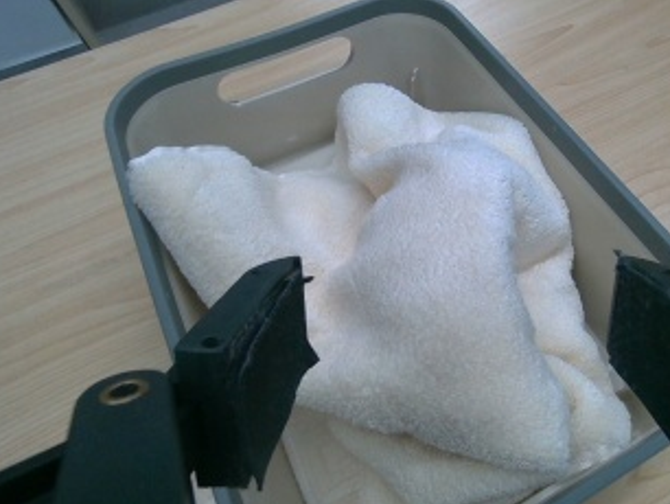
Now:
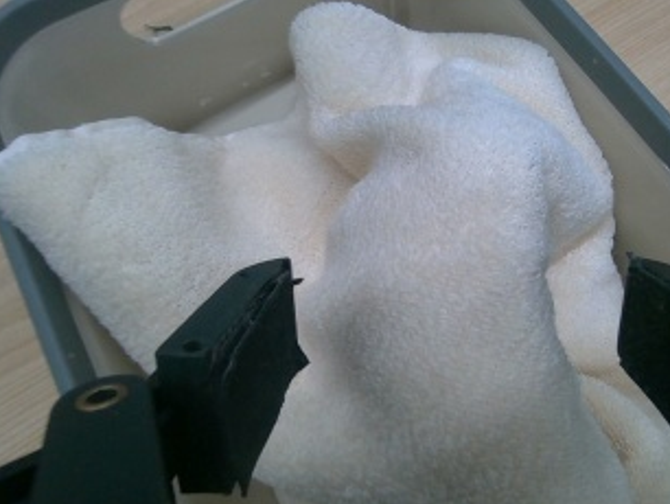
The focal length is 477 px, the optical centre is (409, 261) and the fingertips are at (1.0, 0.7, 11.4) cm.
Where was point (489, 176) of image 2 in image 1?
[474, 183]
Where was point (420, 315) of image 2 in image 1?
[424, 265]
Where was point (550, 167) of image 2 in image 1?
[517, 186]
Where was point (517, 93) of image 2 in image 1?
[500, 148]
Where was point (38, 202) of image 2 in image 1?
[163, 188]
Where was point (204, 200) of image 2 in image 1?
[269, 205]
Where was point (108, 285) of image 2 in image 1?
[203, 247]
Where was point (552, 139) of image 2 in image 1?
[520, 171]
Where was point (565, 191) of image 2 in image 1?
[529, 206]
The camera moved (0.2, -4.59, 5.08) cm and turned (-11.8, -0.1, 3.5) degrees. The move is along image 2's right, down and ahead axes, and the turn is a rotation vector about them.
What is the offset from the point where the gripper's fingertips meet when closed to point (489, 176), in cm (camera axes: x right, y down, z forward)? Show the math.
In image 1: (474, 183)
Lens distortion: small
With the camera's turn undone = (474, 183) rotated by (11.8, 0.1, -3.5) degrees = (470, 73)
Shift in y = 73 - 176 = -103 px
Pixels from centre = 73 - 261 = -188 px
Depth = (focal length * move down - pixels from centre * move ahead) / shift = (477 * (-4.59) - (-188) * 5.08) / (-103) = (-2189.43 - (-955.04)) / (-103) = -1234.39 / (-103) = 12.0 cm
Right of the camera = (x - centre x) * depth / focal length = (489 - 409) * 12.0 / 477 = 2.0 cm
Down from the camera = (y - centre y) * depth / focal length = (176 - 261) * 12.0 / 477 = -2.1 cm
From the fingertips = (right, down, depth) - fingertips = (2.0, -2.1, 12.0) - (1.0, 0.7, 11.4) = (1.0, -2.8, 0.6) cm
Would closing now pinch that exact spot? no
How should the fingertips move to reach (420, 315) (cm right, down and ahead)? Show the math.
In image 1: (424, 265)
Lens distortion: small
With the camera's turn undone = (424, 265) rotated by (11.8, 0.1, -3.5) degrees = (422, 165)
Shift in y = 165 - 315 = -150 px
Pixels from centre = 165 - 261 = -96 px
Depth = (focal length * move down - pixels from centre * move ahead) / shift = (477 * (-4.59) - (-96) * 5.08) / (-150) = (-2189.43 - (-487.68)) / (-150) = -1701.75 / (-150) = 11.3 cm
Right of the camera = (x - centre x) * depth / focal length = (420 - 409) * 11.3 / 477 = 0.3 cm
Down from the camera = (y - centre y) * depth / focal length = (315 - 261) * 11.3 / 477 = 1.3 cm
From the fingertips = (right, down, depth) - fingertips = (0.3, 1.3, 11.3) - (1.0, 0.7, 11.4) = (-0.7, 0.6, -0.1) cm
Would closing now pinch that exact spot? yes
